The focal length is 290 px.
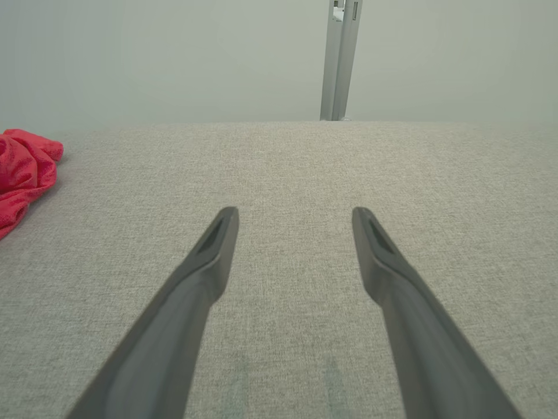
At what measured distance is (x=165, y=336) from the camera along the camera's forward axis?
62mm

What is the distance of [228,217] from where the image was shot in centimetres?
9.9

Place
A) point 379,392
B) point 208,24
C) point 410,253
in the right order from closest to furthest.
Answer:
point 379,392
point 410,253
point 208,24

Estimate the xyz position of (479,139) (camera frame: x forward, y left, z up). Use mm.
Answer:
(365, -270, 94)

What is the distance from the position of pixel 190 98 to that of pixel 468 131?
1.925 ft

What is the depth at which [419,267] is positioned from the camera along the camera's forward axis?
0.200m

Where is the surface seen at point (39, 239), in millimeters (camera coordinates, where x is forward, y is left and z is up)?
(223, 190, -24)

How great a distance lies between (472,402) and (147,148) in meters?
0.363

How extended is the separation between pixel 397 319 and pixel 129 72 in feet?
2.472

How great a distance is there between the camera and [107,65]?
0.619 metres

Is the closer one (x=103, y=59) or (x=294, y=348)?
(x=294, y=348)

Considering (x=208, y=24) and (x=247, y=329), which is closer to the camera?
(x=247, y=329)

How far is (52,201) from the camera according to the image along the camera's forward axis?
0.260 m

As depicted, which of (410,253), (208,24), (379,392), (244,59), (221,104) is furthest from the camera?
(221,104)

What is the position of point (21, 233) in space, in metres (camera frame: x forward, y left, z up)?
(0.228, 0.210, -0.019)

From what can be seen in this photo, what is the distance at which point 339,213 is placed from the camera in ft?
0.791

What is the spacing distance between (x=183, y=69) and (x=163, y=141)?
373mm

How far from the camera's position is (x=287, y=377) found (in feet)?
0.501

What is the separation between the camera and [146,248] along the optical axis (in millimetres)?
215

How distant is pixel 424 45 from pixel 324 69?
24.3 centimetres

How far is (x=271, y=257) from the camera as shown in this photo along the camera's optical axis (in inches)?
8.18

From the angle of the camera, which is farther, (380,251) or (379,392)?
(379,392)

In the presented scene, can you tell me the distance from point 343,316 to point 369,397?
44mm
